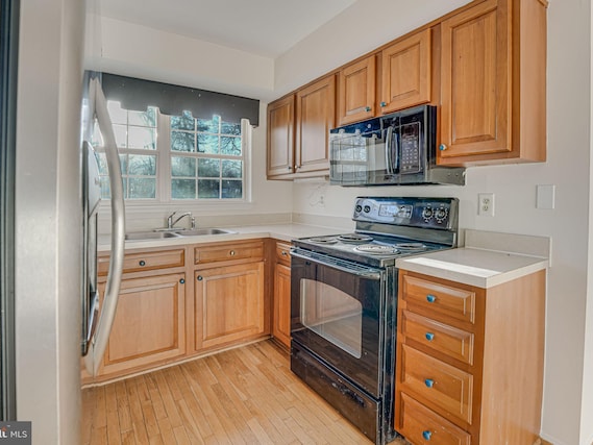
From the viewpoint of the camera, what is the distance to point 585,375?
1.55 m

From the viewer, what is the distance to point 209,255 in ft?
7.99

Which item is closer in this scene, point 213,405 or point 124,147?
point 213,405

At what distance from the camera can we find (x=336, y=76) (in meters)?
2.42

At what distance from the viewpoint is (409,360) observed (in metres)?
1.58

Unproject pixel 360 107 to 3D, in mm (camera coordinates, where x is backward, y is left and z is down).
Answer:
(-2196, -416, -752)

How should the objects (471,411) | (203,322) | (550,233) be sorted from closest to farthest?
1. (471,411)
2. (550,233)
3. (203,322)

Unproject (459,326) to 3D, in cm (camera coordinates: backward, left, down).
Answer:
(-138, -67, 43)

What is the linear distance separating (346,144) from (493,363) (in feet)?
4.93

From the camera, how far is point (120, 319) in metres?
2.12

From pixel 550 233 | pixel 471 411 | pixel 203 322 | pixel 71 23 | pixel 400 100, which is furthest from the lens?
pixel 203 322

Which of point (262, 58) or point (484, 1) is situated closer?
point (484, 1)

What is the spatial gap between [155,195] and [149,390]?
1508 mm

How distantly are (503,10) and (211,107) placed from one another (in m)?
2.18

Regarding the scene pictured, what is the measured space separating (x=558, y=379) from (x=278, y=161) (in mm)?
2445

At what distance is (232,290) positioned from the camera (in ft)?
8.40

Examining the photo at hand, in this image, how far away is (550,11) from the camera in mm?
1584

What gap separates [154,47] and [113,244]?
214 centimetres

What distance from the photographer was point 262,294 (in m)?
2.70

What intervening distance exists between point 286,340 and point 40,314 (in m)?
2.24

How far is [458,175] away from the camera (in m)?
1.91

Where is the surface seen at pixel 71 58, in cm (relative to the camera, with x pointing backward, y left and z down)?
(-50, 34, -25)
